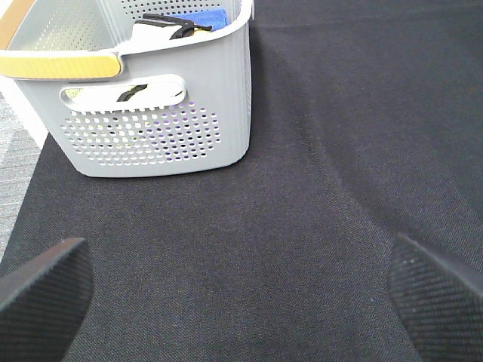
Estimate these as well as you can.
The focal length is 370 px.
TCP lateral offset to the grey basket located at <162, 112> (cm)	7.4 left
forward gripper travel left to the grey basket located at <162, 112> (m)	0.270
